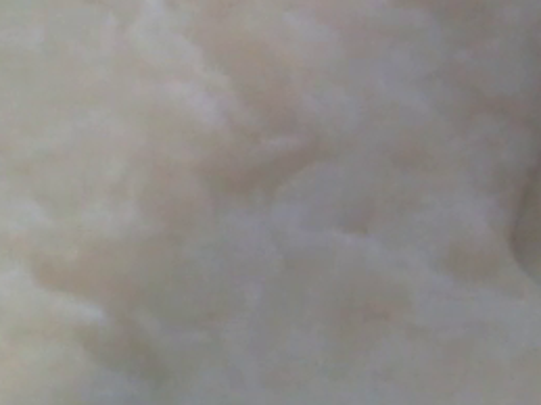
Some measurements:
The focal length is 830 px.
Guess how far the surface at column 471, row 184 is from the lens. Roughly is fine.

About 30 cm.

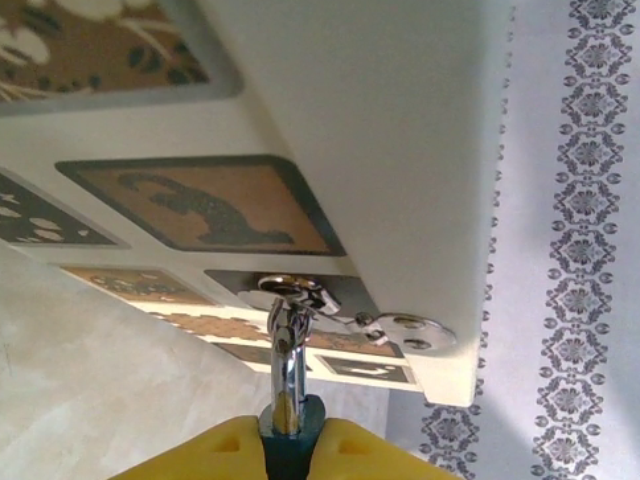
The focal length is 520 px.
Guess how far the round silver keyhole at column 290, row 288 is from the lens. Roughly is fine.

About 8 cm.

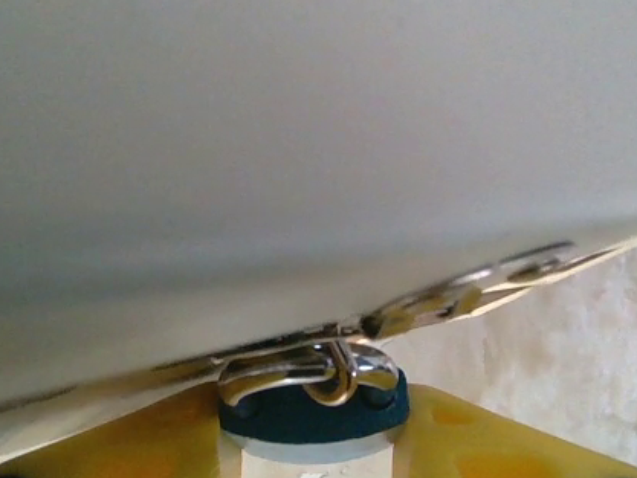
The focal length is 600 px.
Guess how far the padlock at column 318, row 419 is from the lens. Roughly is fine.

About 8 cm.

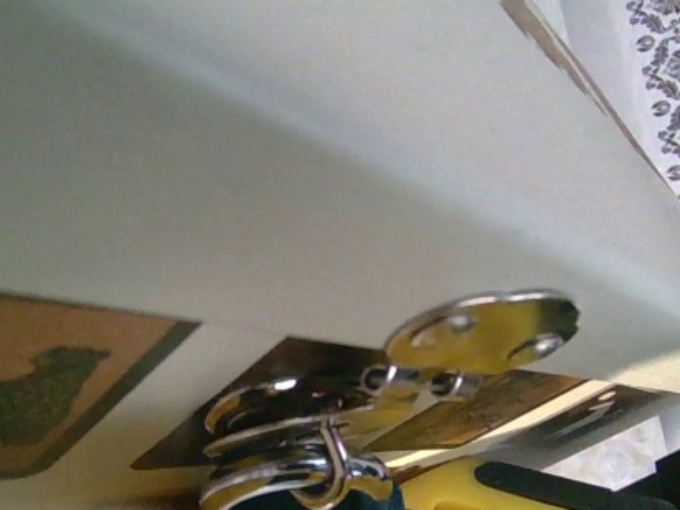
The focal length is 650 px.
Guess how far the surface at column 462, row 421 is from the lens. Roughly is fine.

About 10 cm.

